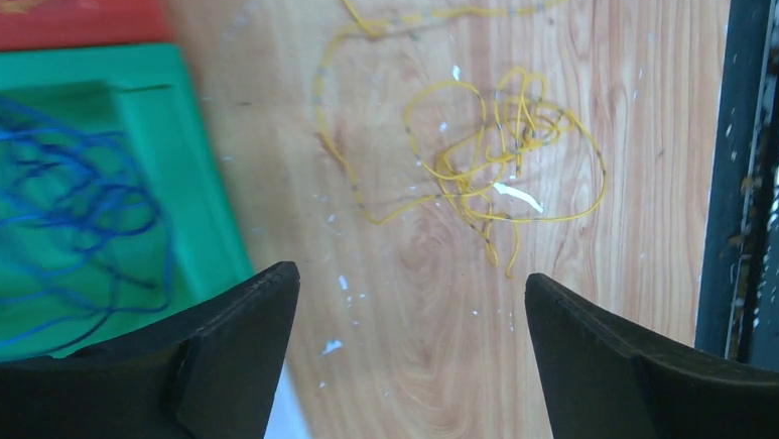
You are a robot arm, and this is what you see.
Gripper needs to go left or right to reach the red bin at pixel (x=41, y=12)?
left

How far ahead of your fingertips is the red bin, counting only the way the gripper faces?
around 5.6 cm

In this wrist-cam shot, is the small white scrap at pixel (x=501, y=188) on the left or the right side of the fingers?
right

If the end effector travels 4 cm straight along where it's pointed, does it stop short of the small white scrap at pixel (x=501, y=188)? Yes or no?
yes

